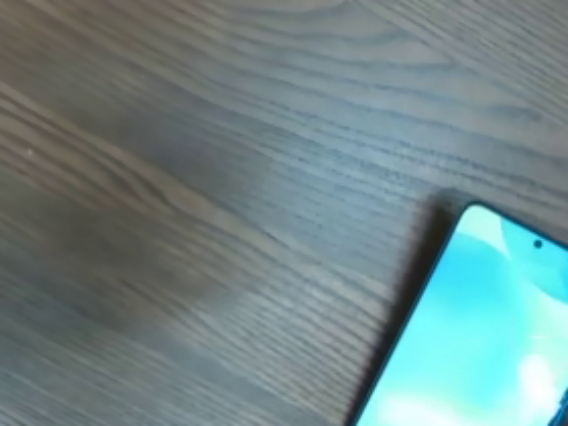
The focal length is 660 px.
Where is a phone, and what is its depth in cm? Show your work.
Position in the image: (516, 308)
Edges: (397, 336), (559, 421)
Size in pixels = sqrt((559 - 397)^2 + (421 - 336)^2) = 183 px
Physical size ≈ 9.5 cm
Depth = focal length * physical size / size in pixels = 660 * 9.5 / 183 = 34.3 cm
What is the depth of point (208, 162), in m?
0.331
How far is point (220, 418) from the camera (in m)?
0.326
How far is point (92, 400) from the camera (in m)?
0.321
